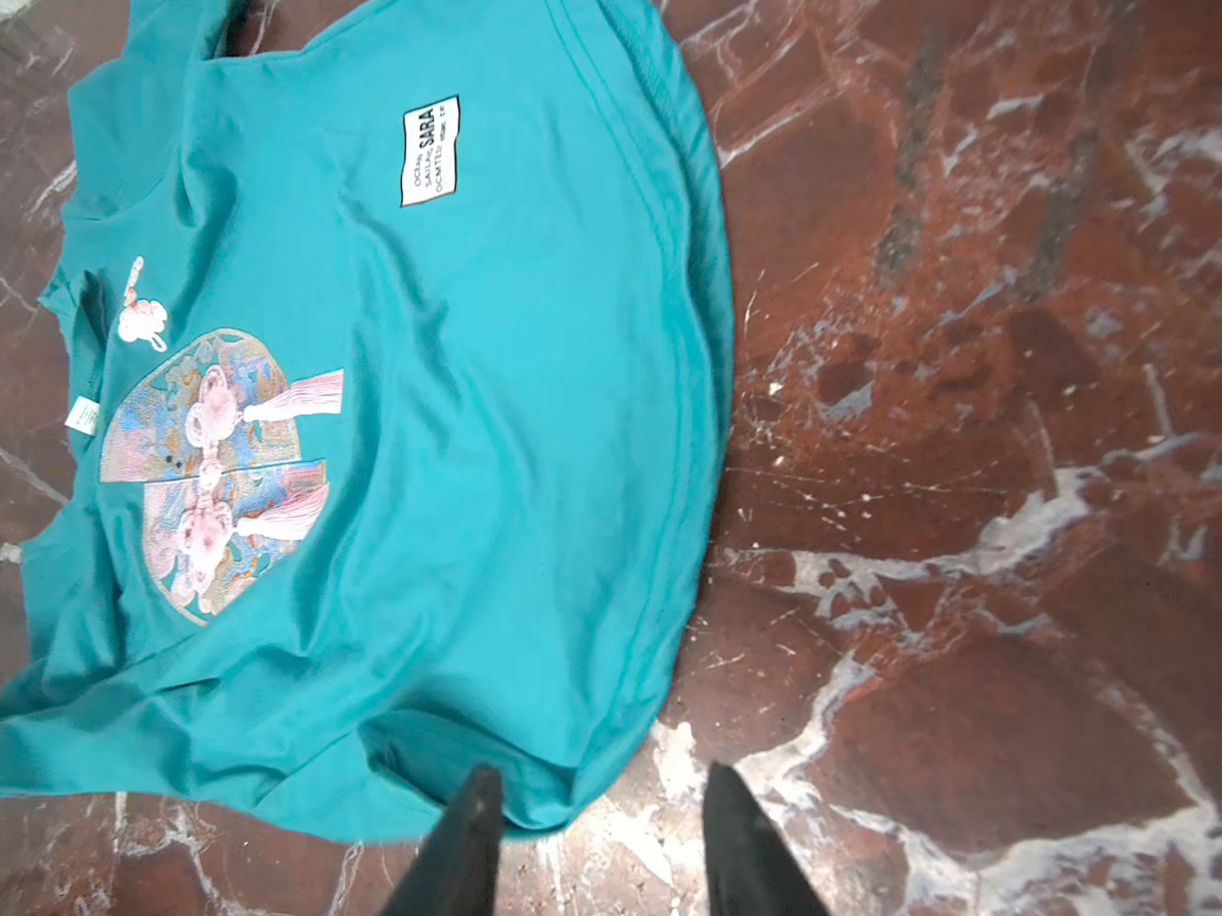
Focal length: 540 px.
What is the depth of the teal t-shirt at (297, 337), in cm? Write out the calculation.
Real span ≈ 37.6 cm
Edge pixels: (281, 824), (308, 46)
Span in pixels = √((308 − 281)² + (824 − 46)²) = 778 px
Depth = focal length × real span ÷ span in pixels = 540 × 37.6 ÷ 778 = 26.1 cm
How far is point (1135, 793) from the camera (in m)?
0.144
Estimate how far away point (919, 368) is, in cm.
17.7
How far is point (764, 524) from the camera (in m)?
0.190
